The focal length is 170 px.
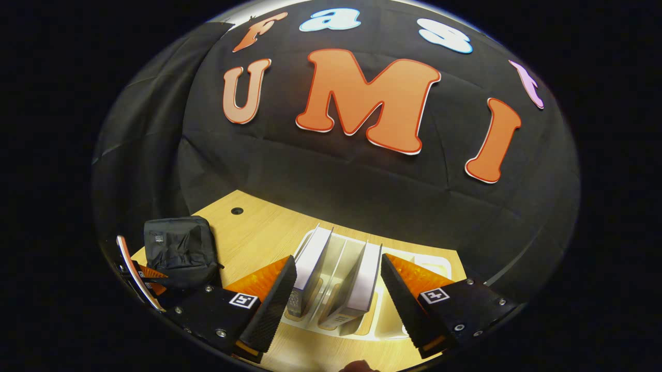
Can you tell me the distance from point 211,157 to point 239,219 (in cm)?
45.7

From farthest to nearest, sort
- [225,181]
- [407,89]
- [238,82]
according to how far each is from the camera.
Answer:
[225,181]
[238,82]
[407,89]

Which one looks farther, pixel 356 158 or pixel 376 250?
pixel 356 158

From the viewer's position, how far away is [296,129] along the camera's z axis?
48.4 centimetres

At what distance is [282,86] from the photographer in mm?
412

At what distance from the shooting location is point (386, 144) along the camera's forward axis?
418mm

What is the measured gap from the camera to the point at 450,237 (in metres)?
0.505

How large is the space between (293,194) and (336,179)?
0.685 feet

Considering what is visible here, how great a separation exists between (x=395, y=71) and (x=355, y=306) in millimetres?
540

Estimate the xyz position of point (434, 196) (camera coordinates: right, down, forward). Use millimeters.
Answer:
(318, 22, 446)

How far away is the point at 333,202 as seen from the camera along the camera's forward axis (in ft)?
1.971

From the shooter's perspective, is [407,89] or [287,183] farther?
[287,183]

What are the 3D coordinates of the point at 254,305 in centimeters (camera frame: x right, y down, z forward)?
(-4.3, 7.2, 6.3)

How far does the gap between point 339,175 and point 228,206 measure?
0.532 m

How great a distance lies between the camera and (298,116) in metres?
0.457

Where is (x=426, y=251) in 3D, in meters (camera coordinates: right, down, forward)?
(0.369, 0.272, 0.536)

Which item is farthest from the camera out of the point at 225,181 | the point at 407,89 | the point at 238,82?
the point at 225,181

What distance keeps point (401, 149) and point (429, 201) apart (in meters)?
0.214

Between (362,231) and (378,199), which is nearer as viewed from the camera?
(378,199)

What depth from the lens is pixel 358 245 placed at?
343mm

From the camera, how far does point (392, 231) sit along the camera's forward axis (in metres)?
0.585

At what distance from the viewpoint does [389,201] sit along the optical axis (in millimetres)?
517

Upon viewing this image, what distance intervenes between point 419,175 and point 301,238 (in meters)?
0.454
